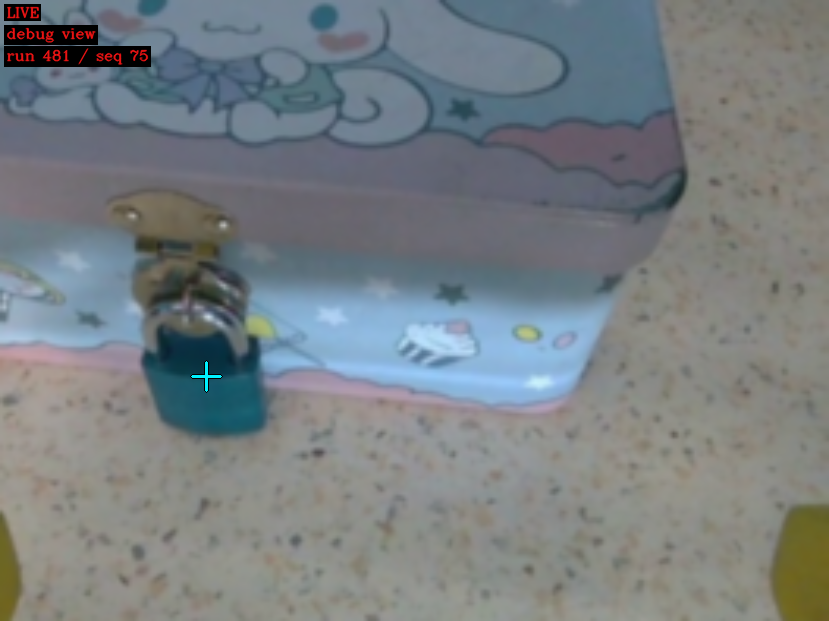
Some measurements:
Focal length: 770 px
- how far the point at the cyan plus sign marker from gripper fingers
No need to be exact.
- 8 centimetres
